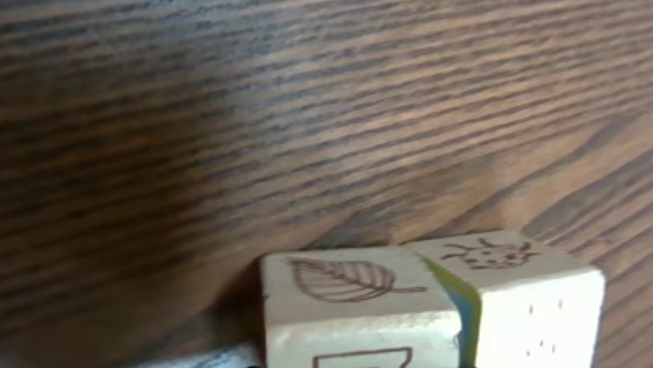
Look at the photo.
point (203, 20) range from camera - 9cm
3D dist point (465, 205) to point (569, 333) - 4cm
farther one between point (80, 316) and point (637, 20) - Point (637, 20)
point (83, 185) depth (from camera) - 9cm
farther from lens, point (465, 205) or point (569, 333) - Point (465, 205)
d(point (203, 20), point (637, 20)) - 11cm
